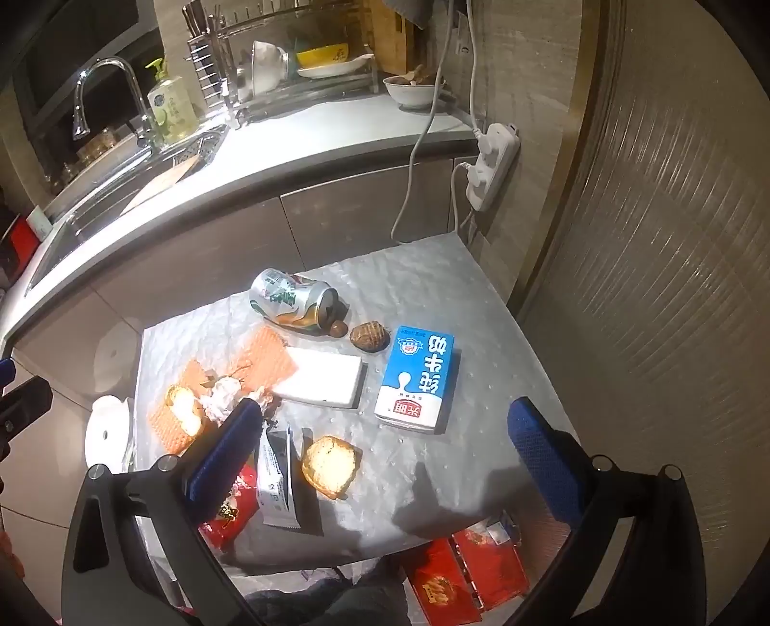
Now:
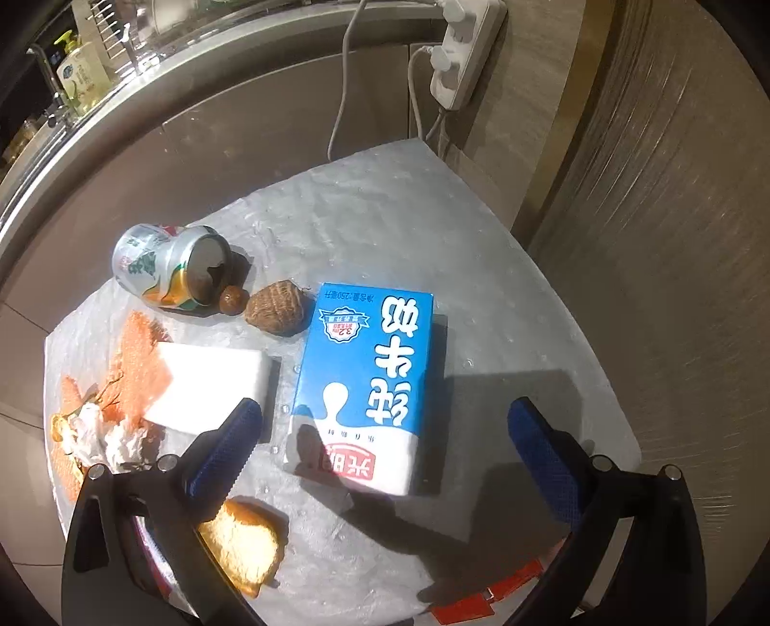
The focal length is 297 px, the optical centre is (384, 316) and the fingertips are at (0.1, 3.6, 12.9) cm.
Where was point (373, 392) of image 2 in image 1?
[422, 378]
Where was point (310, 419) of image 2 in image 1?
[391, 388]
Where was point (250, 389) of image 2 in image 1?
[353, 376]
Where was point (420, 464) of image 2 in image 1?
[442, 414]
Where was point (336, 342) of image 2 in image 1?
[406, 354]
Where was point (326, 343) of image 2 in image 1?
[401, 354]
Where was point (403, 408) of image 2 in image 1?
[436, 385]
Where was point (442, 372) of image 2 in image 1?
[456, 377]
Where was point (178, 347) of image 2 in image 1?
[302, 351]
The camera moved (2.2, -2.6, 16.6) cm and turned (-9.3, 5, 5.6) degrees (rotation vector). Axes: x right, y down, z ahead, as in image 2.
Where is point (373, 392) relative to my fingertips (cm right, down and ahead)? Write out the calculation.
Match in image 1: (422, 378)
Lens distortion: small
Without the rotation = (422, 378) rotated by (9.3, -5, -5.6) degrees = (399, 326)
Shift in y = 326 - 392 = -66 px
Pixels from centre = 326 - 316 = 10 px
Depth = (focal length · move down - pixels from centre · move ahead) / shift = (297 · (-2.6) - 10 · 16.6) / (-66) = (-772.2 - 166) / (-66) = -938.2 / (-66) = 14.2 cm
Right of the camera = (x - centre x) · depth / focal length = (373 - 384) · 14.2 / 297 = -0.5 cm
Down from the camera = (y - centre y) · depth / focal length = (392 - 316) · 14.2 / 297 = 3.6 cm
From the fingertips = (right, down, depth) - fingertips = (-0.5, 3.6, 14.2) - (0.1, 3.6, 12.9) = (-0.6, 0.0, 1.3) cm
Would the fingertips close on that exact spot? maybe
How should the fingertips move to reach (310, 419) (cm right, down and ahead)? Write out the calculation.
Match in image 1: (391, 388)
Lens distortion: small
Without the rotation = (391, 388) rotated by (9.3, -5, -5.6) degrees = (370, 339)
Shift in y = 339 - 419 = -80 px
Pixels from centre = 339 - 316 = 23 px
Depth = (focal length · move down - pixels from centre · move ahead) / shift = (297 · (-2.6) - 23 · 16.6) / (-80) = (-772.2 - 381.8) / (-80) = -1154 / (-80) = 14.4 cm
Right of the camera ≈ -3.8 cm
Down from the camera ≈ 5.3 cm
From the fingertips = (right, down, depth) - fingertips = (-3.8, 5.3, 14.4) - (0.1, 3.6, 12.9) = (-3.9, 1.7, 1.5) cm
Would the fingertips close on that exact spot? no
